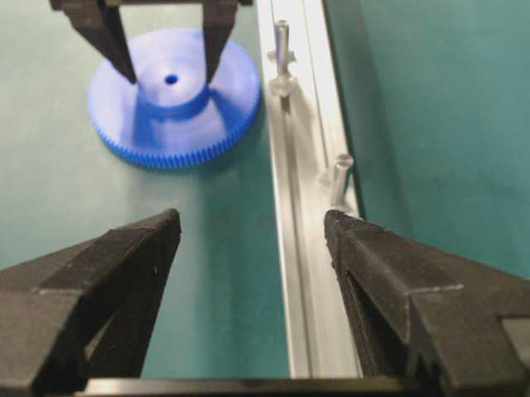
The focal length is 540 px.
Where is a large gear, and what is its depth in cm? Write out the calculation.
Pixel: (170, 120)
Edge pixels: (88, 98), (259, 98)
Span in the image = 259 - 88 = 171 px
Actual span ≈ 15.0 cm
Depth = focal length * actual span / span in the image = 540 * 15.0 / 171 = 47.4 cm
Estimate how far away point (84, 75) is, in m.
0.502
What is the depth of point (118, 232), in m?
0.124
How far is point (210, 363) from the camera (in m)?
0.368
